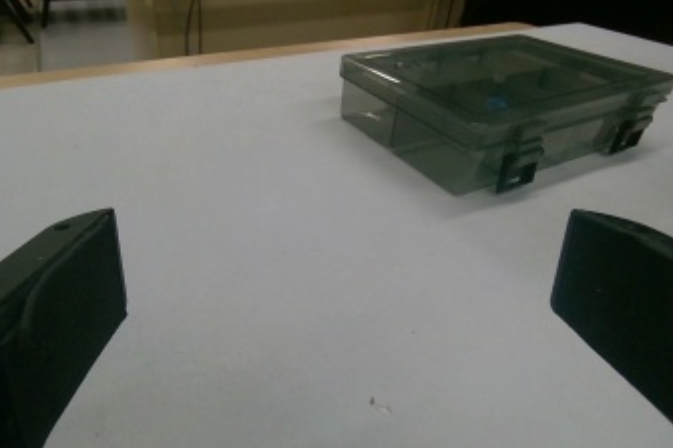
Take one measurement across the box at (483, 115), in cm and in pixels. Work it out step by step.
Real span ≈ 20.8 cm
Opposite edges: (362, 130), (665, 95)
Apparent span = √((665 − 362)² + (130 − 95)²) = 305 px
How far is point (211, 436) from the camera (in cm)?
13.8
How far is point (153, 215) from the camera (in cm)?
23.0
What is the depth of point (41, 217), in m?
0.224
